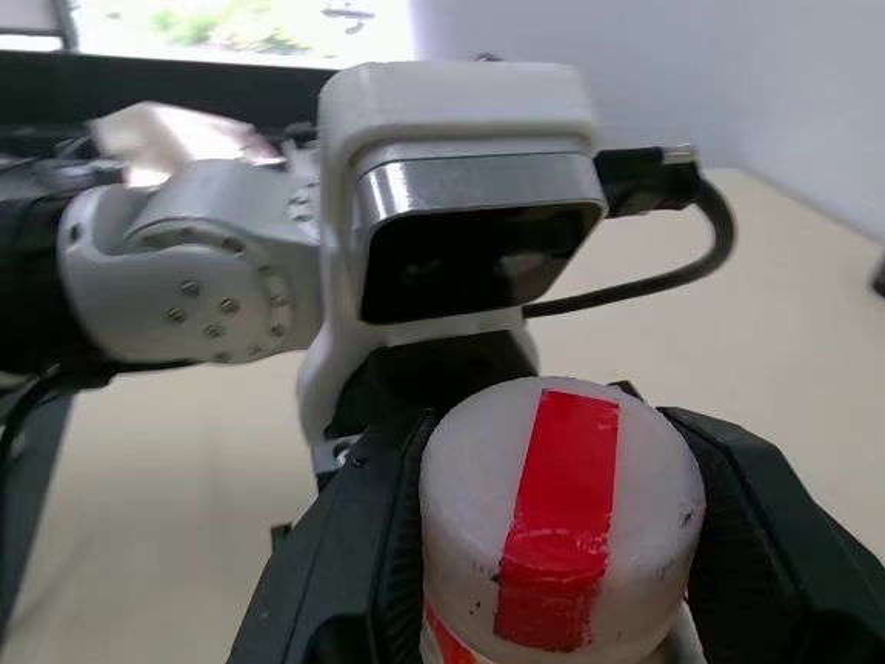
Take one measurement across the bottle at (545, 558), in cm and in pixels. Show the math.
Actual size: about 3.4 cm
Opposite edges: (426, 560), (692, 557)
Apparent size = sqrt((692 - 426)^2 + (560 - 557)^2) = 266 px
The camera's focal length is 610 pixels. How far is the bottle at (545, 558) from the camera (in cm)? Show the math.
Depth = focal length * actual size / apparent size = 610 * 3.4 / 266 = 7.8 cm
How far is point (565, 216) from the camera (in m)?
0.10
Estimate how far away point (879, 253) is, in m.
0.62
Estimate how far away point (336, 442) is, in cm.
13.3
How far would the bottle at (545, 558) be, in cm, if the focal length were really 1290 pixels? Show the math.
Depth = focal length * actual size / apparent size = 1290 * 3.4 / 266 = 16.5 cm
